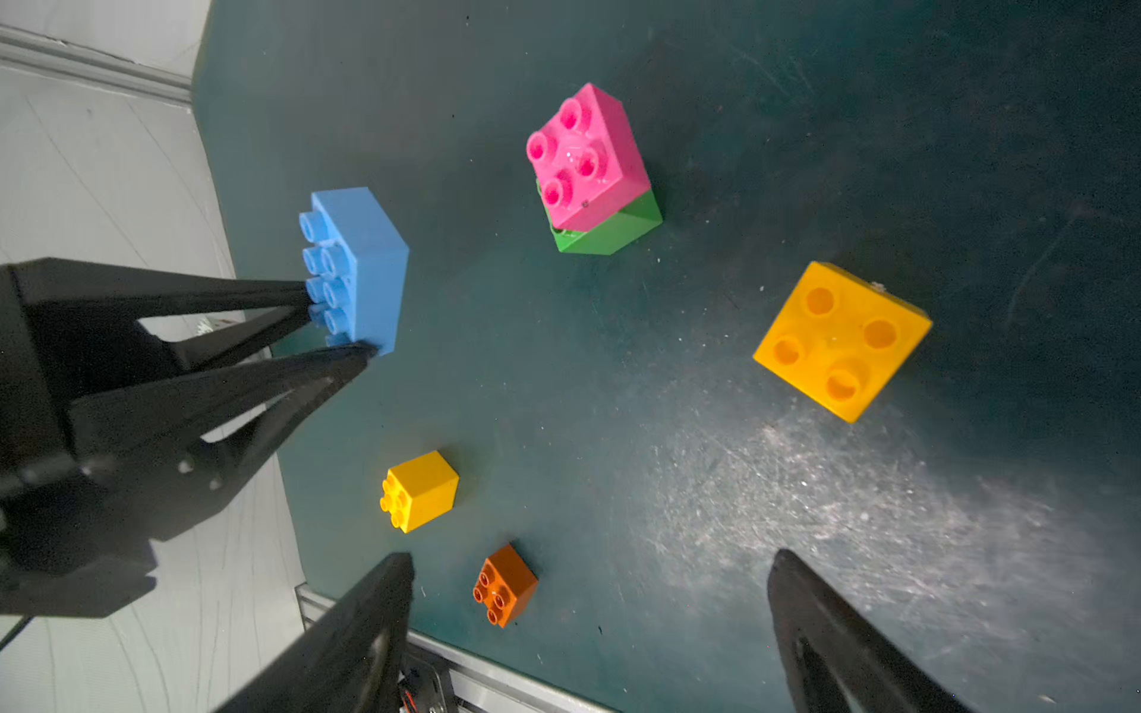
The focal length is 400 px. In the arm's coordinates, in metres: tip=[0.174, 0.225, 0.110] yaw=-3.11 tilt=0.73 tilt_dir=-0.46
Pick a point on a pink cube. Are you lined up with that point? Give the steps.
Pink cube: pixel (584, 154)
Going straight down, the gripper lands at: (727, 447)
Gap right in the image: about -0.031 m
Gap up in the image: about 0.103 m
Image right, in the arm's axes = (cos(yaw), sin(yaw)) = (cos(-3.11), sin(-3.11)) = (-1.000, -0.032)
Image up, in the arm's axes = (-sin(yaw), cos(yaw)) = (0.032, -1.000)
Move = gap right * image right + gap up * image up = -0.031 * (-1.000, -0.032) + 0.103 * (0.032, -1.000) = (0.034, -0.102) m
New position = tip + move = (0.174, 0.225) + (0.034, -0.102) = (0.208, 0.123) m
Distance to move = sqrt(0.034^2 + (-0.102)^2) = 0.108 m
Lined up (within 0.02 m)? 0.108 >= 0.02, so no
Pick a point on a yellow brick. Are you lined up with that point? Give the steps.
Yellow brick: pixel (841, 337)
Going straight down, the gripper lands at: (727, 447)
Gap right in the image: about 0.042 m
Gap up in the image: about 0.051 m
Image right, in the arm's axes = (cos(yaw), sin(yaw)) = (cos(-3.11), sin(-3.11)) = (-1.000, -0.032)
Image up, in the arm's axes = (-sin(yaw), cos(yaw)) = (0.032, -1.000)
Move = gap right * image right + gap up * image up = 0.042 * (-1.000, -0.032) + 0.051 * (0.032, -1.000) = (-0.040, -0.052) m
New position = tip + move = (0.174, 0.225) + (-0.040, -0.052) = (0.134, 0.173) m
Distance to move = sqrt((-0.040)^2 + (-0.052)^2) = 0.066 m
Lined up (within 0.02 m)? 0.066 >= 0.02, so no
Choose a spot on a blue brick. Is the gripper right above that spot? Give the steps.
Blue brick: pixel (358, 254)
Going straight down, the gripper lands at: (727, 447)
Gap right in the image: about -0.097 m
Gap up in the image: about 0.074 m
Image right, in the arm's axes = (cos(yaw), sin(yaw)) = (cos(-3.11), sin(-3.11)) = (-1.000, -0.032)
Image up, in the arm's axes = (-sin(yaw), cos(yaw)) = (0.032, -1.000)
Move = gap right * image right + gap up * image up = -0.097 * (-1.000, -0.032) + 0.074 * (0.032, -1.000) = (0.099, -0.071) m
New position = tip + move = (0.174, 0.225) + (0.099, -0.071) = (0.273, 0.154) m
Distance to move = sqrt(0.099^2 + (-0.071)^2) = 0.122 m
Lined up (within 0.02 m)? 0.122 >= 0.02, so no
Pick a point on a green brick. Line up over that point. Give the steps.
Green brick: pixel (639, 216)
Going straight down, the gripper lands at: (727, 447)
Gap right in the image: about -0.032 m
Gap up in the image: about 0.090 m
Image right, in the arm's axes = (cos(yaw), sin(yaw)) = (cos(-3.11), sin(-3.11)) = (-1.000, -0.032)
Image up, in the arm's axes = (-sin(yaw), cos(yaw)) = (0.032, -1.000)
Move = gap right * image right + gap up * image up = -0.032 * (-1.000, -0.032) + 0.090 * (0.032, -1.000) = (0.035, -0.089) m
New position = tip + move = (0.174, 0.225) + (0.035, -0.089) = (0.209, 0.136) m
Distance to move = sqrt(0.035^2 + (-0.089)^2) = 0.096 m
Lined up before the move (within 0.02 m)? 0.096 >= 0.02, so no
